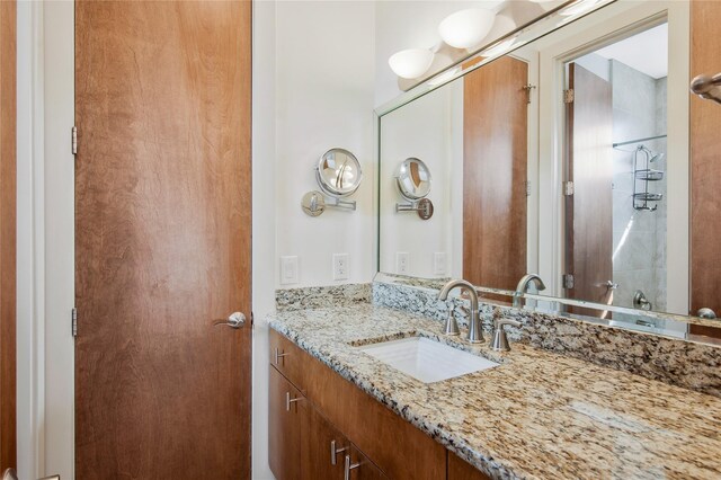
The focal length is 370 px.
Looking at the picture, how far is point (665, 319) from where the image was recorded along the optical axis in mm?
896

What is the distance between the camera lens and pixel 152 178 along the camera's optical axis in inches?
56.2

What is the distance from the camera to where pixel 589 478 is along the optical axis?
1.73ft

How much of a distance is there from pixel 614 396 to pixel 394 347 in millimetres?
686

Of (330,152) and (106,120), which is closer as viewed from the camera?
(106,120)

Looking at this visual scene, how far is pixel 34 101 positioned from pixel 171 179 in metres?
0.47

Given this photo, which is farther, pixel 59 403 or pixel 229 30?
pixel 229 30

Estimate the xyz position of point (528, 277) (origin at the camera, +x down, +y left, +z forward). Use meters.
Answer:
(0.13, -0.56, 1.23)

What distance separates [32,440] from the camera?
122cm

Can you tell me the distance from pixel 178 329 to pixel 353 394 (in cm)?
87

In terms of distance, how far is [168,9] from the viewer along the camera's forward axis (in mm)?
1456

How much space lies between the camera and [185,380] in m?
1.49

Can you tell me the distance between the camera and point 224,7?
61.7 inches

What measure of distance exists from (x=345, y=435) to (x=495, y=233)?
875 millimetres

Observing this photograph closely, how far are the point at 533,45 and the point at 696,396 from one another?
1084mm

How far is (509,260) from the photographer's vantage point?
4.32ft

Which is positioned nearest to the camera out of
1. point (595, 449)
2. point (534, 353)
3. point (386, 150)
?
point (595, 449)

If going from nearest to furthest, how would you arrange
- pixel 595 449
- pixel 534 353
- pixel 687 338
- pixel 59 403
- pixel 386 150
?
pixel 595 449 < pixel 687 338 < pixel 534 353 < pixel 59 403 < pixel 386 150

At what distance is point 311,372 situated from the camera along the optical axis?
122 cm

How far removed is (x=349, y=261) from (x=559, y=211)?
3.30ft

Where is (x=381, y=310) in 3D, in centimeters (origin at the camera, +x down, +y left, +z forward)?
(33, -10, 175)

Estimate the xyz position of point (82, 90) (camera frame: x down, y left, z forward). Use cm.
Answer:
(-53, 99, 132)

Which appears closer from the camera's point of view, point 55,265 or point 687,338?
point 687,338
